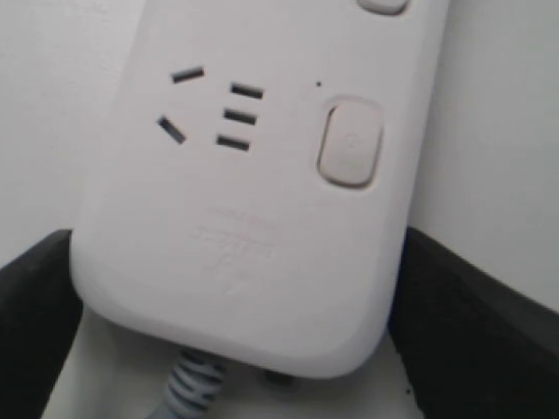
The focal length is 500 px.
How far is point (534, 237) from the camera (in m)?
0.14
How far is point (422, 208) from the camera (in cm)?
13.7
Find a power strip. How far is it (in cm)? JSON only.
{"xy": [263, 186], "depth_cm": 10.8}
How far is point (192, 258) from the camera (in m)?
0.10
